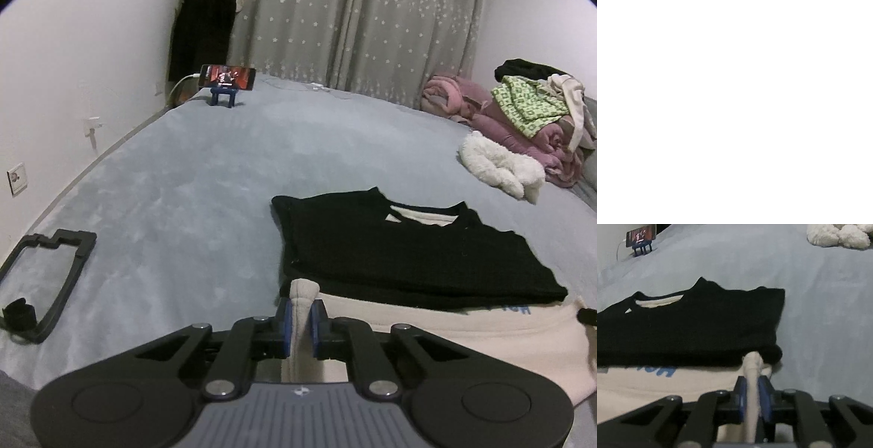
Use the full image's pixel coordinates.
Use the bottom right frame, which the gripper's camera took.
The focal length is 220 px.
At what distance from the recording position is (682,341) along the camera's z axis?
25.0cm

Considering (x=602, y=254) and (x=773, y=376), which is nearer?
(x=773, y=376)

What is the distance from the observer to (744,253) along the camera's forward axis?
1.728 ft

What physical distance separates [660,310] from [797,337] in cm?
21.7

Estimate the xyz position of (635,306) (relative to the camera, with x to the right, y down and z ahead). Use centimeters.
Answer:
(-18.4, -5.2, 38.1)

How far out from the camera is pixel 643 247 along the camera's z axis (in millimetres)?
857

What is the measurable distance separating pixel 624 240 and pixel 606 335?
1.846 meters

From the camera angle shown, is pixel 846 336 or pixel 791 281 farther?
pixel 791 281

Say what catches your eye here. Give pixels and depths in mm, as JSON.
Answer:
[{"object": "white plush toy", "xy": [854, 225], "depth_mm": 450}]

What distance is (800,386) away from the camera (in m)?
0.187

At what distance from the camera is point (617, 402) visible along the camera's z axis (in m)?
0.212

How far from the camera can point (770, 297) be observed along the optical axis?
0.296m

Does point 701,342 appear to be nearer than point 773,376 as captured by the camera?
No

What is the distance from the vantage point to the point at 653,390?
8.45 inches

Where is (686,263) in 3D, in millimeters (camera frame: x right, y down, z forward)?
(-130, -191, 560)

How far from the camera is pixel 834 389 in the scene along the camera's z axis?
0.577ft

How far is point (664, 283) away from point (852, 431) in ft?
1.551

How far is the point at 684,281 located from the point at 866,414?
438mm
